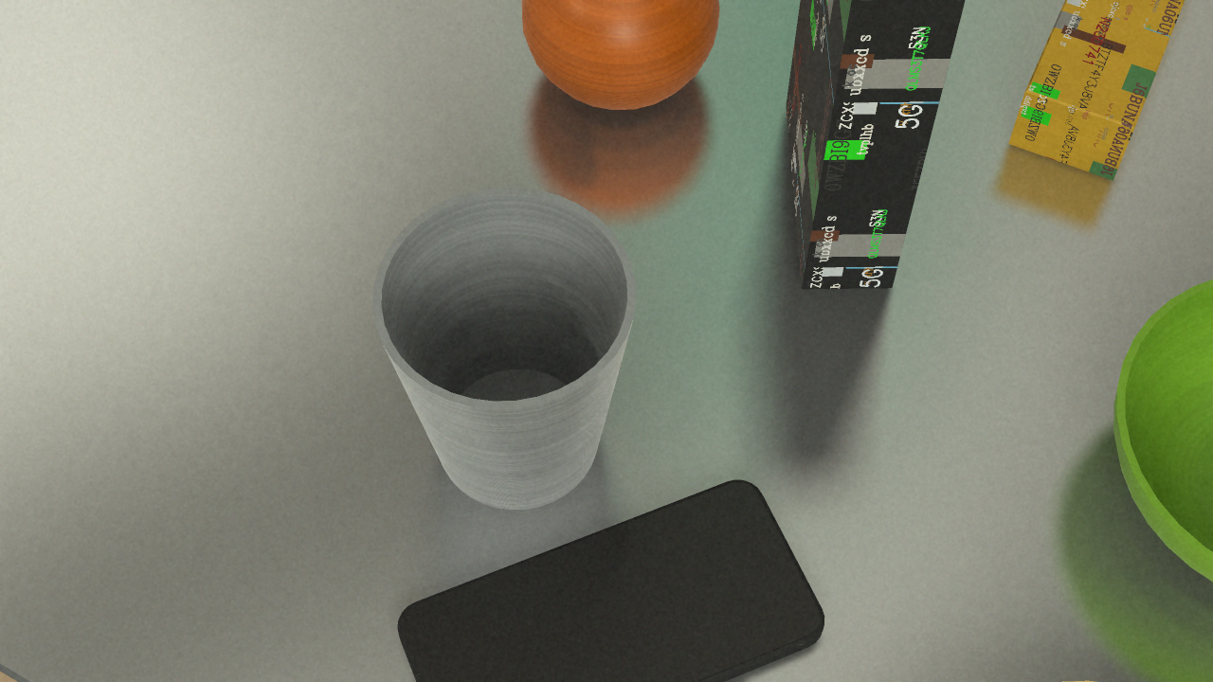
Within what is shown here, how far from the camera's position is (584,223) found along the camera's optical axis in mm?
618

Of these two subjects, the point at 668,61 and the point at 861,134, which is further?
the point at 668,61

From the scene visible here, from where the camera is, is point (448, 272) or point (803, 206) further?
point (803, 206)

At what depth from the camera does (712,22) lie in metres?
0.73

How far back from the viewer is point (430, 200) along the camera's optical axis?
747mm

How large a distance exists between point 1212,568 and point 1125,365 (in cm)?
8.1

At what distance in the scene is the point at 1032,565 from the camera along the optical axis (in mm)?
660

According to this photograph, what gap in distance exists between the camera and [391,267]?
608mm

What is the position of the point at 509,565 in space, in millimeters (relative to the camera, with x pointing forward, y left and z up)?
(652, 36, -83)

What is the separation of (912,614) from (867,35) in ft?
0.70

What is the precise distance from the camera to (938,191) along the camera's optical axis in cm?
74.9

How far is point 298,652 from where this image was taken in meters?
0.64

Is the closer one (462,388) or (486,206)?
(486,206)

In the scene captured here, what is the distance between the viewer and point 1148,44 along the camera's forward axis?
743 millimetres

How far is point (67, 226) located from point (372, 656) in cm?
23.7

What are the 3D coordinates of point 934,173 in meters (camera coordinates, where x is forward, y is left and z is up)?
(0.754, -0.140, 0.071)

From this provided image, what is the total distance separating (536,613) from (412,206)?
19.6 cm

